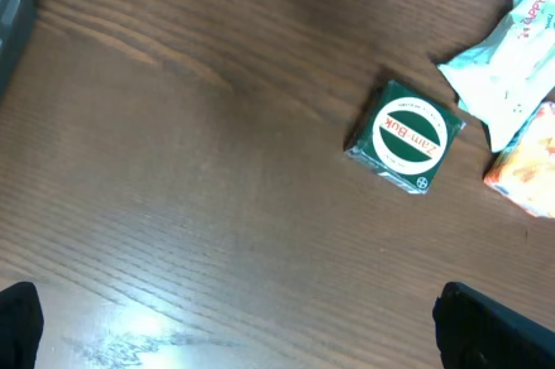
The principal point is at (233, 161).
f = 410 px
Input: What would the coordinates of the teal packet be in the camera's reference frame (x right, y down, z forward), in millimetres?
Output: [120, -13, 296]
